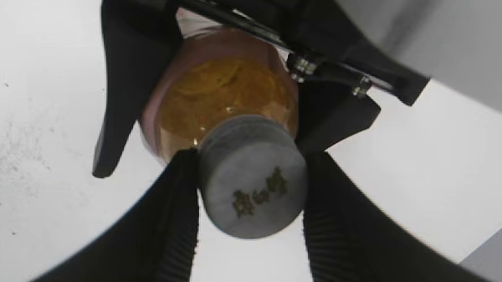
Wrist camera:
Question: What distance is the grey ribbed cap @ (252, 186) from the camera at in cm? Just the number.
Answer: 10.2

